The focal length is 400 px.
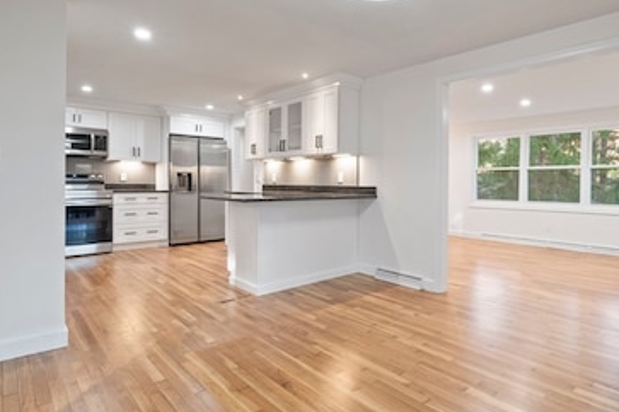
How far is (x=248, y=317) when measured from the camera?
3423mm

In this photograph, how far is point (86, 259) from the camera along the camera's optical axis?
6191mm

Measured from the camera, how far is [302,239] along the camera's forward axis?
4.40 meters

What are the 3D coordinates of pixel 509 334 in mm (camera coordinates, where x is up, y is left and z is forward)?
(-954, -1516, 2846)

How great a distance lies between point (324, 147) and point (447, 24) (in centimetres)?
219

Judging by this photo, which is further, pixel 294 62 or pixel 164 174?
pixel 164 174

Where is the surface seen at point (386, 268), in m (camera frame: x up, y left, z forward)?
(-0.70, -0.94, 4.56)

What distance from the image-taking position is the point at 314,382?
2303 mm

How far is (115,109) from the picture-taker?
6.82 meters

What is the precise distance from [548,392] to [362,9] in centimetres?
272

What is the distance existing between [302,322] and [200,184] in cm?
482

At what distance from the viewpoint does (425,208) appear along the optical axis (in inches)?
160

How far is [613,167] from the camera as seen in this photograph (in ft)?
19.6

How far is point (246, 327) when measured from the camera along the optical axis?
3.19 m

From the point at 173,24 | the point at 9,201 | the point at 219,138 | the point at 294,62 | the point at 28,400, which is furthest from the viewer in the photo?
the point at 219,138

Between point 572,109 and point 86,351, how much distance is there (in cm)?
720

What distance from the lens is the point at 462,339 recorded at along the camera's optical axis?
279 centimetres

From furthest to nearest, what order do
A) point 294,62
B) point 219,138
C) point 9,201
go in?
point 219,138 → point 294,62 → point 9,201

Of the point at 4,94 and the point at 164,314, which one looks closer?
the point at 4,94

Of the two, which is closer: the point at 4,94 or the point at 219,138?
the point at 4,94

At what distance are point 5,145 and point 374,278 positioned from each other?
3492 mm

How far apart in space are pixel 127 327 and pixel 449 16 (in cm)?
341

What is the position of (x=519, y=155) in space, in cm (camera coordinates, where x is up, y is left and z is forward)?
(101, -419, 727)
